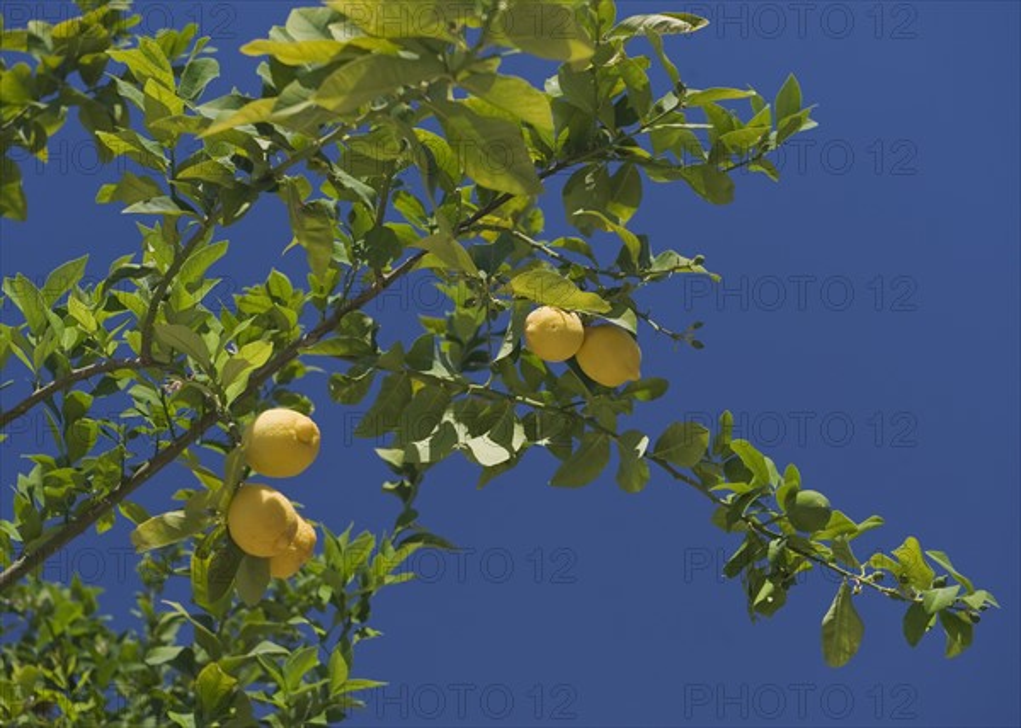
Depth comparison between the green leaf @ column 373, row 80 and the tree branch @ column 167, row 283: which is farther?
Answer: the tree branch
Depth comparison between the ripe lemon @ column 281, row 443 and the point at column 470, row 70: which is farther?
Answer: the ripe lemon @ column 281, row 443
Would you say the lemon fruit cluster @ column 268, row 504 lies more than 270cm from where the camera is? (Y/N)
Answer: N
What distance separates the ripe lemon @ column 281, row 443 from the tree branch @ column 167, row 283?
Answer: roughly 21cm
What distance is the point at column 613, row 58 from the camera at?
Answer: roughly 219cm
